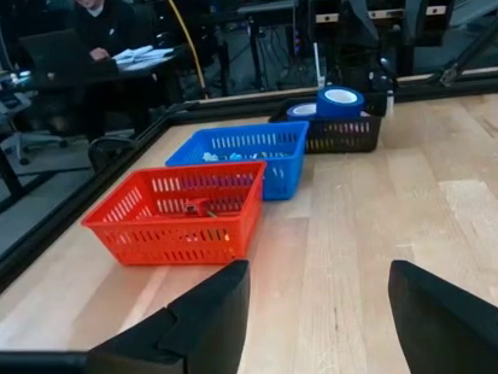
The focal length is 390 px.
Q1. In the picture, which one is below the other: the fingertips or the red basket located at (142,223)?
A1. the fingertips

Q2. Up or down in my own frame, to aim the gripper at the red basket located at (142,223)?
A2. down

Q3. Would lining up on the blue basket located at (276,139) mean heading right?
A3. no

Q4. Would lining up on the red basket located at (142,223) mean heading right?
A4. no

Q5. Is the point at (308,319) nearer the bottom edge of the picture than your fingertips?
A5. yes

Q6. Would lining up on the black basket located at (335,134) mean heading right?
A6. yes

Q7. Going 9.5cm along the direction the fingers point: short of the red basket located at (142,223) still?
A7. yes

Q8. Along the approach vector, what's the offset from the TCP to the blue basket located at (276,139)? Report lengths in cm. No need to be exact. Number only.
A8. 41

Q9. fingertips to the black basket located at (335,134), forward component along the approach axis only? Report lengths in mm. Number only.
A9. 426

